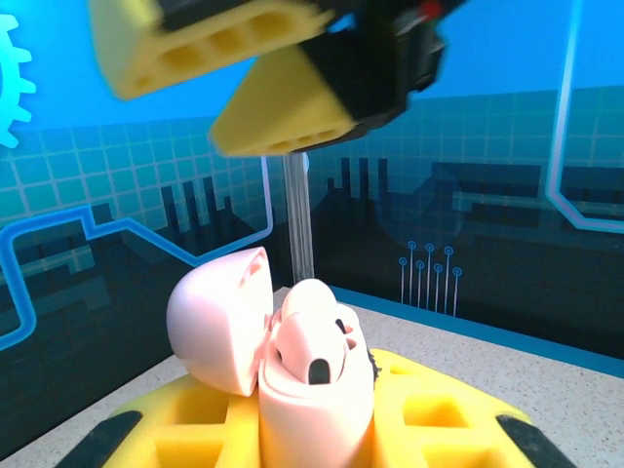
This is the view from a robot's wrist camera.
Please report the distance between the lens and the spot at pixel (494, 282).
68 centimetres
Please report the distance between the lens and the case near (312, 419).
6 centimetres
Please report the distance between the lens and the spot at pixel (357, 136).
18 centimetres
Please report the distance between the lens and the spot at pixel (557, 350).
62 centimetres
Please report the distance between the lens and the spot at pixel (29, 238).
49 centimetres
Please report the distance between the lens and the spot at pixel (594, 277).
59 centimetres
